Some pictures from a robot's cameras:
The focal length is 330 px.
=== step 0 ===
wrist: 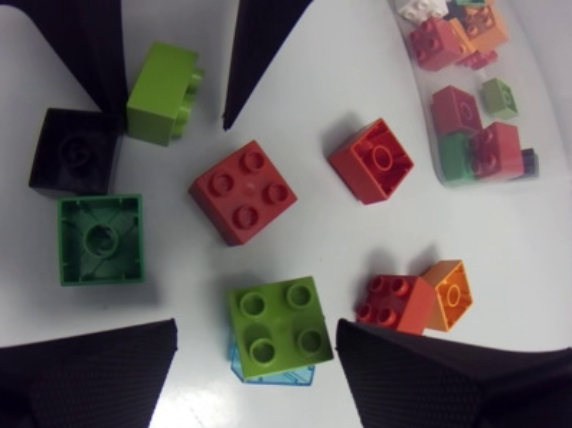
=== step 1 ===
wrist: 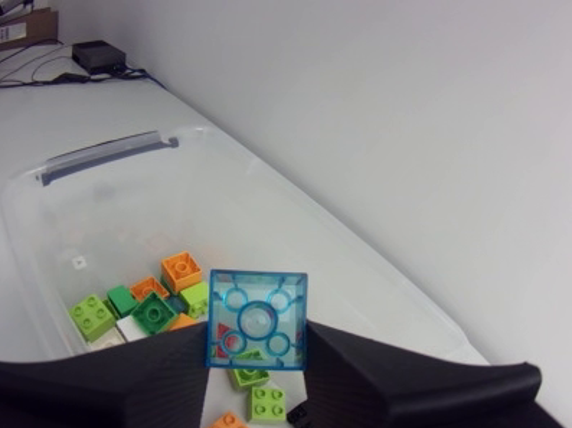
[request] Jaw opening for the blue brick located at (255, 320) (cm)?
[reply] 3.0
